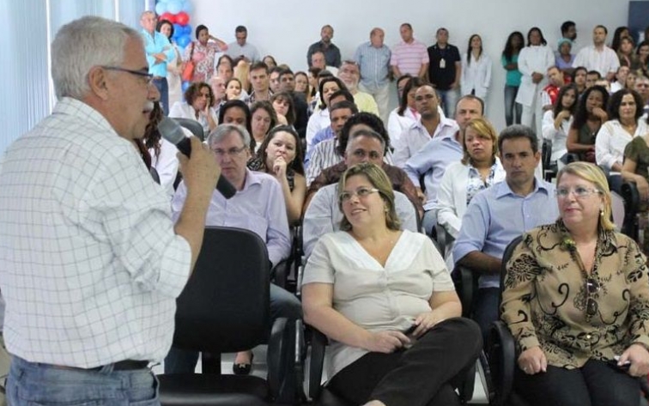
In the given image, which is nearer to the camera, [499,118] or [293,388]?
[293,388]

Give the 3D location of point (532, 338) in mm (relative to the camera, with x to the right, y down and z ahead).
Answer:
(642, 418, 2623)

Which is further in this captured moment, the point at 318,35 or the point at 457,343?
the point at 318,35

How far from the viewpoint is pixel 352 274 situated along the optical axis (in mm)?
2759

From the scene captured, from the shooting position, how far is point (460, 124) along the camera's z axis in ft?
16.5

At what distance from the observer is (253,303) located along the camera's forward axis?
2.74 metres

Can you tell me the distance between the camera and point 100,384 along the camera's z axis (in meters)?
1.48

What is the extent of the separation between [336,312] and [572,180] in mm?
870

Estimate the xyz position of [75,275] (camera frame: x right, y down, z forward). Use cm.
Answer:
(-42, 12, 143)

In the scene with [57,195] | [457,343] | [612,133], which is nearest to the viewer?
[57,195]

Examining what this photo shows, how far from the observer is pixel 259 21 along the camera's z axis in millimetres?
12056

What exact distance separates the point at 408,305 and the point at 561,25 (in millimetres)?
10060

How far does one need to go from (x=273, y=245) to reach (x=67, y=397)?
2.19 meters

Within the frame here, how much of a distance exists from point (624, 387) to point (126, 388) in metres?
1.61

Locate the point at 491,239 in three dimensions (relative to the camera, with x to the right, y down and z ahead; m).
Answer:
(0.68, 0.15, 3.46)

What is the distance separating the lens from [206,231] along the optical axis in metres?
2.78

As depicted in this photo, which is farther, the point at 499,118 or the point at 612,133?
the point at 499,118

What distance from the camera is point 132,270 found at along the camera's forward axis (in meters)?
1.43

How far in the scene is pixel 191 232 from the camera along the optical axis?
1500mm

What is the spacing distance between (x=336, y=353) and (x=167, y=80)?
24.9ft

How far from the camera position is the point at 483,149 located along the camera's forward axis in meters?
4.10

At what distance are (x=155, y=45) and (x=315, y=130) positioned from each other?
3747 mm

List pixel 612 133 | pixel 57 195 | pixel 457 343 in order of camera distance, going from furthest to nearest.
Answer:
pixel 612 133 > pixel 457 343 > pixel 57 195
